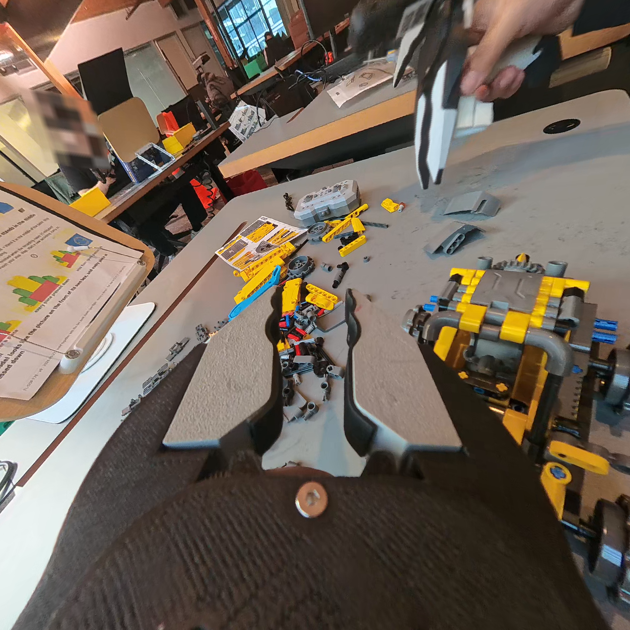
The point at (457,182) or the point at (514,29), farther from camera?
the point at (457,182)
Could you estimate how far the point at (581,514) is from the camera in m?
Somewhere near 0.127 m.
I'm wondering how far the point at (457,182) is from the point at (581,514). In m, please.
approx 0.359 m
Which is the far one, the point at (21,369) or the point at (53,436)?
The point at (53,436) is deeper.
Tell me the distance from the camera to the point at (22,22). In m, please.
Approximately 4.255 m.
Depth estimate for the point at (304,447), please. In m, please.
Somewhere near 0.207 m.
